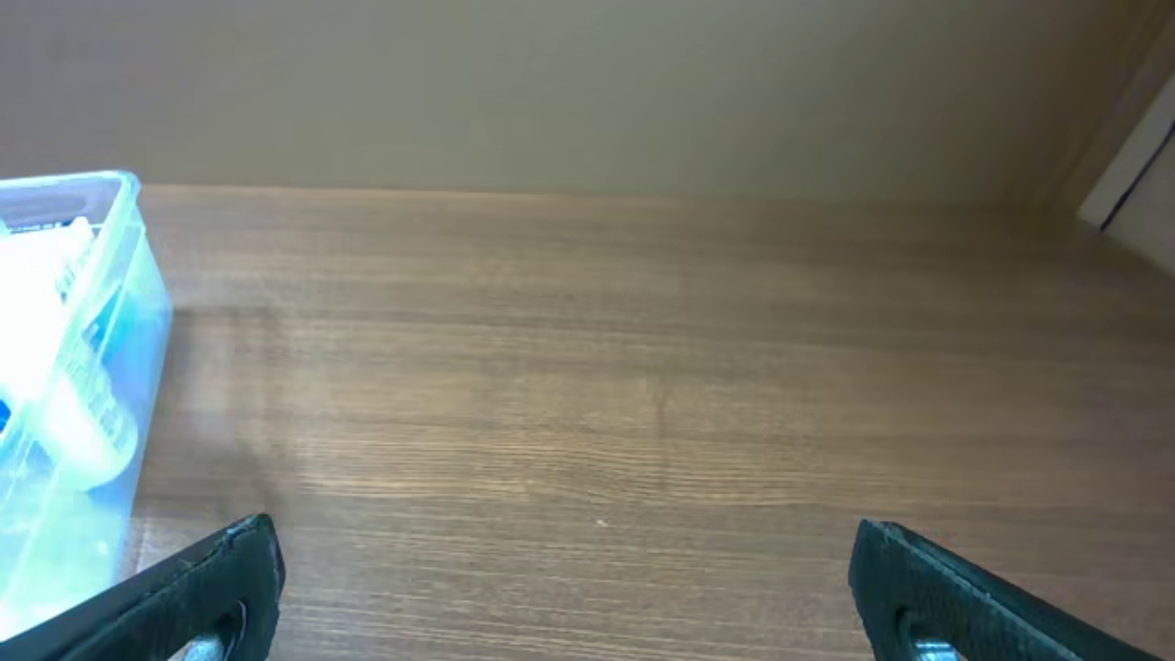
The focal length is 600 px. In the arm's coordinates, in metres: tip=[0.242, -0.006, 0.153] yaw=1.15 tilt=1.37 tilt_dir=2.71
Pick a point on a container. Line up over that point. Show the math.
Container: at (83, 294)
Spot straight below the gripper: below the picture
Offset right in the picture ≈ -0.222 m
Offset up in the picture ≈ 0.166 m
Picture right, in the arm's axes = (cos(yaw), sin(yaw)) = (cos(1.15), sin(1.15)) = (0.408, 0.913)
Picture up, in the arm's axes = (-sin(yaw), cos(yaw)) = (-0.913, 0.408)
Move = offset right * picture right + offset up * picture up = -0.222 * (0.408, 0.913) + 0.166 * (-0.913, 0.408) = (-0.242, -0.135) m
Target = tip + move = (0.242, -0.006) + (-0.242, -0.135) = (0.000, -0.141) m
Length of the move = sqrt((-0.242)^2 + (-0.135)^2) = 0.277 m
Lined up before the move (within 0.02 m)? 0.277 >= 0.02, so no
